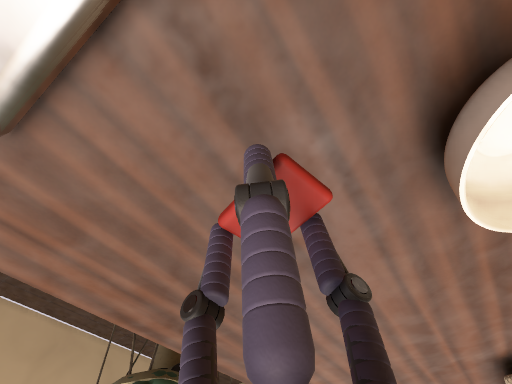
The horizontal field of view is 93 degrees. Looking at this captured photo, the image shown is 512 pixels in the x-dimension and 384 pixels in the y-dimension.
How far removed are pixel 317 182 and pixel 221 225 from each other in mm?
57

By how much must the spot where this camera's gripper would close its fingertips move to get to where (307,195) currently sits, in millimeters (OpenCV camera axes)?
(22, -12, -5)

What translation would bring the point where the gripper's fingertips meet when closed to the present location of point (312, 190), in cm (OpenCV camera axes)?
(2.4, -1.4, -0.6)

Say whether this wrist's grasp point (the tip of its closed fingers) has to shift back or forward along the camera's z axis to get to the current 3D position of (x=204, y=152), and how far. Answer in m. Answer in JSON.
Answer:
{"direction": "forward", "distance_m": 0.072}

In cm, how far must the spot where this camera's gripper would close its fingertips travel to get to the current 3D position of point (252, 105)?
9.5

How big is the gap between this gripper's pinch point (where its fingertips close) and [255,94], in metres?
0.098

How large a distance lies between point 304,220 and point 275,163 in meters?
0.039

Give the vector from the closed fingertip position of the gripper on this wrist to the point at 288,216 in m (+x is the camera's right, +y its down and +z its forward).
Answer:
(0.005, -0.006, -0.058)

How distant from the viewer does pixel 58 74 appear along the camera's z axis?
0.163m

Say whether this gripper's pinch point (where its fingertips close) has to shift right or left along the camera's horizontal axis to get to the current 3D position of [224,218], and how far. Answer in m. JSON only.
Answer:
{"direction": "left", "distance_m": 0.022}

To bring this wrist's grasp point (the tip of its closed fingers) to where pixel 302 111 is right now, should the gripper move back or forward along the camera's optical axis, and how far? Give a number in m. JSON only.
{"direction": "forward", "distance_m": 0.056}

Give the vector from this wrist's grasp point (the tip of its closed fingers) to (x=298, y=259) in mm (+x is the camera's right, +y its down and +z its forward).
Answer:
(44, 65, 151)

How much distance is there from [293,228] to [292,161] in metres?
0.041

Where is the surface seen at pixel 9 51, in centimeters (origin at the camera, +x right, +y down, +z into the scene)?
(-13.7, -7.8, 13.6)

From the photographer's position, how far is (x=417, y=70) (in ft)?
0.576

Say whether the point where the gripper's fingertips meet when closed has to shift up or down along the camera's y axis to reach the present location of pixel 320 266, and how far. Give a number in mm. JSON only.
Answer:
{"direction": "down", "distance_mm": 21}

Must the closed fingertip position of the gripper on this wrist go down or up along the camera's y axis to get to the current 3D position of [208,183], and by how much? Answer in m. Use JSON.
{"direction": "up", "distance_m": 0.021}

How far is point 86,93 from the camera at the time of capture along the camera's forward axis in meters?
0.174

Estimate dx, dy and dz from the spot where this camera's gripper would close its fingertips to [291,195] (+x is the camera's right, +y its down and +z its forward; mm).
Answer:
(14, -12, -5)

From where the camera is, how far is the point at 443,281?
0.321m
